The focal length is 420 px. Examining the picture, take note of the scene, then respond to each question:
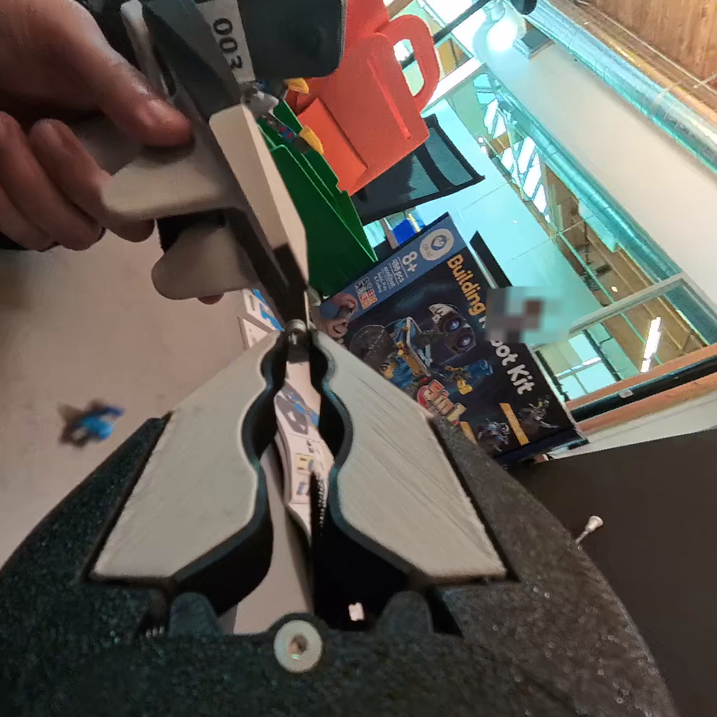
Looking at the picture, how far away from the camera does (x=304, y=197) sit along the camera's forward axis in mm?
524

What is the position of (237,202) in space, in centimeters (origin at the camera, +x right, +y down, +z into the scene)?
(-4.3, -5.2, 14.1)

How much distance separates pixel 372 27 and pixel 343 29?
49.5 centimetres

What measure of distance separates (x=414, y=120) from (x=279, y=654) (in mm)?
843

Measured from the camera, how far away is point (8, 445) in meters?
0.157

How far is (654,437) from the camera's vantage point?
344.1cm

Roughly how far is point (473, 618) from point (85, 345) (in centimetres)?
23.8

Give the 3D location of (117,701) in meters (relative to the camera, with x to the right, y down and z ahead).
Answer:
(-0.027, 0.038, 0.041)

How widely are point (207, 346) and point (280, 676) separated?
30.8cm

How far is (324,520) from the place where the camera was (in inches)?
3.09

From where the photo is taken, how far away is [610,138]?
14.265 feet

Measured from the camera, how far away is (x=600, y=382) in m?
4.882

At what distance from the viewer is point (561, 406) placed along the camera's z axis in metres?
0.445

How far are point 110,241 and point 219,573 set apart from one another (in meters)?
0.292

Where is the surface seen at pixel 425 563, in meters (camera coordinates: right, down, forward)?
(0.010, 0.032, 0.065)

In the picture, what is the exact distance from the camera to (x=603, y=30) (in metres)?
4.192

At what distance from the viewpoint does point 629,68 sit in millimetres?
3782
